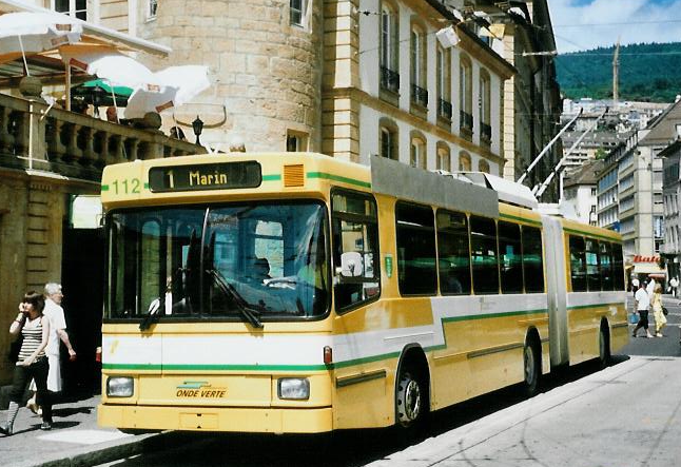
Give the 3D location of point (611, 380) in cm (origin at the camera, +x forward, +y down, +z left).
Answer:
(1775, 265, -490)

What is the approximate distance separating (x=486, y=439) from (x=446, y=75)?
25.9 metres

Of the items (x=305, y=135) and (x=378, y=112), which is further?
(x=378, y=112)

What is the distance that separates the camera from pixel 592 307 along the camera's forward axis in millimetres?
19388

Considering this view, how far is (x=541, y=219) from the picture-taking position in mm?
16214

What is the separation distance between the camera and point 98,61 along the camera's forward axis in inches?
670

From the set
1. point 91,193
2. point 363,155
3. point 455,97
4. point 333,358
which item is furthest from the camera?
point 455,97

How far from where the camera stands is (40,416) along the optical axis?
41.3ft

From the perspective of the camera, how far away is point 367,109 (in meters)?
28.0

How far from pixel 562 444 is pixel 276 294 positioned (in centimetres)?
379

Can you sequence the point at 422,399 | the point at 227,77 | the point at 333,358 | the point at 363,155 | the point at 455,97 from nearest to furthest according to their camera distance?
1. the point at 333,358
2. the point at 422,399
3. the point at 227,77
4. the point at 363,155
5. the point at 455,97

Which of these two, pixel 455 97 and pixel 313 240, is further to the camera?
pixel 455 97

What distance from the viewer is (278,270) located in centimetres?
897

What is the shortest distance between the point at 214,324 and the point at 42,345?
3.38m

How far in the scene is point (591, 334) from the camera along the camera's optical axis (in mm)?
19294

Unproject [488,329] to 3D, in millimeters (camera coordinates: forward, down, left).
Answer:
(13274, 1295, -1999)

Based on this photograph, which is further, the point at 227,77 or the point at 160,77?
the point at 227,77

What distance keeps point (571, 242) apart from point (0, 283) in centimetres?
998

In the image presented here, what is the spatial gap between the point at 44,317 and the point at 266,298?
402cm

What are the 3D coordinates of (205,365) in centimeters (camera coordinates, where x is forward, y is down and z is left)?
(909, 122, 125)

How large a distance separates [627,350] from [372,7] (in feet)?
38.8

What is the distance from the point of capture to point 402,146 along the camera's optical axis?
101 ft

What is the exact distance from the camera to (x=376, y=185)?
10.1 metres
